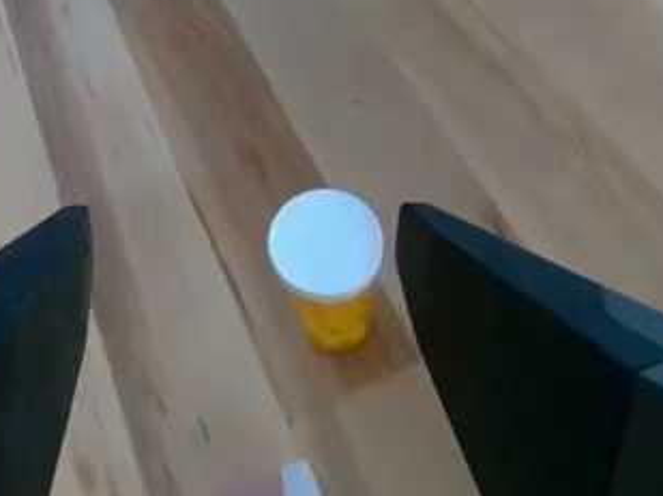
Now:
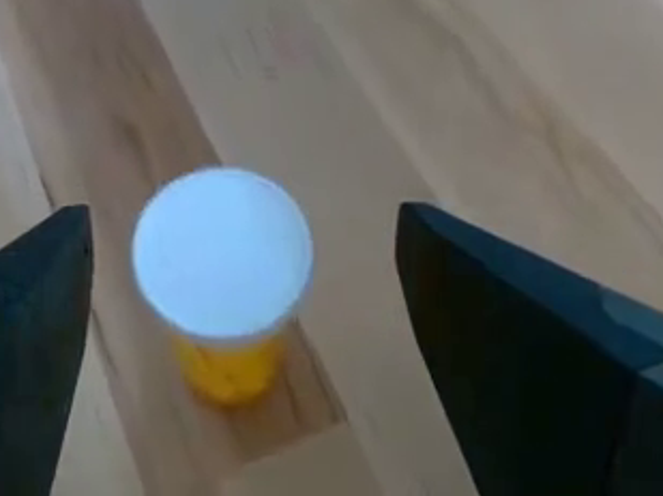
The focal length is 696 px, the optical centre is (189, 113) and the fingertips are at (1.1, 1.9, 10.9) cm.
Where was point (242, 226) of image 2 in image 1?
[339, 228]
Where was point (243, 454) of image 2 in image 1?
[346, 387]
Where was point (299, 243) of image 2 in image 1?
[375, 237]
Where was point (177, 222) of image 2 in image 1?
[296, 225]
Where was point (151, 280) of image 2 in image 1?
[281, 263]
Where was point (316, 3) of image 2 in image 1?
[392, 46]
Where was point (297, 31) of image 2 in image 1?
[378, 70]
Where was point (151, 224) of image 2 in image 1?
[278, 226]
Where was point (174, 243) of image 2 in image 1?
[295, 238]
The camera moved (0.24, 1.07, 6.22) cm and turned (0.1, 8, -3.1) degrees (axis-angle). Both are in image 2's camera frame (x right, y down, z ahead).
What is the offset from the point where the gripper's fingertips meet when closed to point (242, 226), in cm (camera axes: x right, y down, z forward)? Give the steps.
Same point in image 1: (339, 228)
Lens distortion: small
Corrected for the turn = (339, 228) rotated by (-0.1, -8, 3.1) degrees = (233, 232)
Shift in x = 233 - 242 = -9 px, too small to triangulate
Depth by eye ≈ 10.1 cm
Right of the camera = (x - centre x) * depth / focal length = (242 - 189) * 10.1 / 696 = 0.8 cm
Down from the camera = (y - centre y) * depth / focal length = (226 - 113) * 10.1 / 696 = 1.6 cm
From the fingertips = (right, down, depth) - fingertips = (0.8, 1.6, 10.1) - (1.1, 1.9, 10.9) = (-0.3, -0.3, -0.8) cm
Between the fingers? yes
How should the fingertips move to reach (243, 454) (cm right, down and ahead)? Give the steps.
Same point in image 1: (346, 387)
Lens distortion: small
Corrected for the turn = (346, 387) rotated by (-0.1, -8, 3.1) degrees = (232, 388)
Shift in y = 388 - 454 = -66 px
Pixels from centre = 388 - 113 = 275 px
Depth = (focal length * move down - pixels from centre * move ahead) / shift = (696 * 1.07 - 275 * 6.22) / (-66) = (744.72 - 1710.5) / (-66) = -965.78 / (-66) = 14.6 cm
Right of the camera = (x - centre x) * depth / focal length = (243 - 189) * 14.6 / 696 = 1.1 cm
Down from the camera = (y - centre y) * depth / focal length = (454 - 113) * 14.6 / 696 = 7.2 cm
From the fingertips = (right, down, depth) - fingertips = (1.1, 7.2, 14.6) - (1.1, 1.9, 10.9) = (0.0, 5.3, 3.7) cm
Between the fingers? no
